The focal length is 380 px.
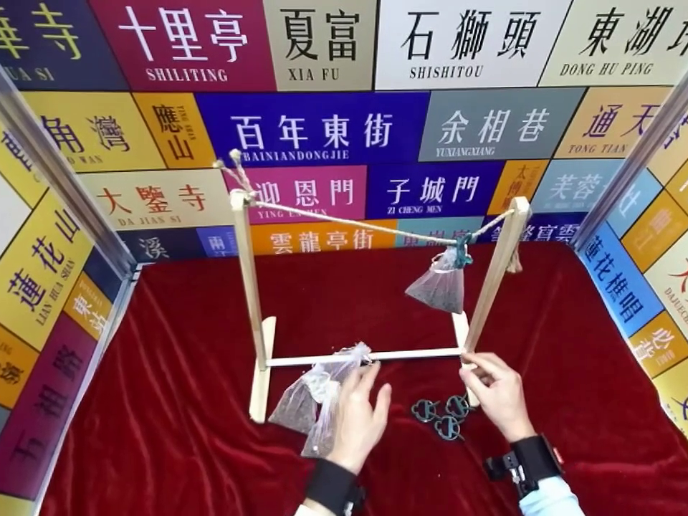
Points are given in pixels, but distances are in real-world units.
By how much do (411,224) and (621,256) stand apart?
53.5cm

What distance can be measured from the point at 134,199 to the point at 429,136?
663mm

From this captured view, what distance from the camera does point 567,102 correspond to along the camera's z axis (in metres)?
0.730

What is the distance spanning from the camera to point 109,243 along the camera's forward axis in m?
0.951

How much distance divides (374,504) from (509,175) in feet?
2.416

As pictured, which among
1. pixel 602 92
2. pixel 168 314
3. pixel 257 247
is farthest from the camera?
pixel 257 247

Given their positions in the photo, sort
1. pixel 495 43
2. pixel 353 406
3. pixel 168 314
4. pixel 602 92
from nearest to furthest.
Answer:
pixel 353 406 → pixel 495 43 → pixel 602 92 → pixel 168 314

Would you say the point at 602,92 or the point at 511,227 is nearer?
the point at 511,227

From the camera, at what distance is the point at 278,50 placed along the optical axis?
2.031ft

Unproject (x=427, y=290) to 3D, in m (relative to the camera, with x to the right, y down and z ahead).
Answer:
(0.127, 0.050, 0.567)

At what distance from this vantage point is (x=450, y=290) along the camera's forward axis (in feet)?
1.793

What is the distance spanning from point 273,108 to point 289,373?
517 millimetres

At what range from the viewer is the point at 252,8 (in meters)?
0.571

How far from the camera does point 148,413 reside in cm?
74.4

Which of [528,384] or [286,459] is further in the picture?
[528,384]

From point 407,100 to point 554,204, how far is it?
522mm

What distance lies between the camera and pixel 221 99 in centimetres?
69.4

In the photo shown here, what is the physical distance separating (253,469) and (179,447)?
144 millimetres

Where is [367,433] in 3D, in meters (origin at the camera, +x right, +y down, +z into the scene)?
(0.034, 0.247, 0.526)

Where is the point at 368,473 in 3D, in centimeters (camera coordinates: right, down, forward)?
(4.4, 37.4, 64.8)

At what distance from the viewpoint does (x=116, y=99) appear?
697 mm

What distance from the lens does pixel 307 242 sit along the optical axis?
3.299 feet
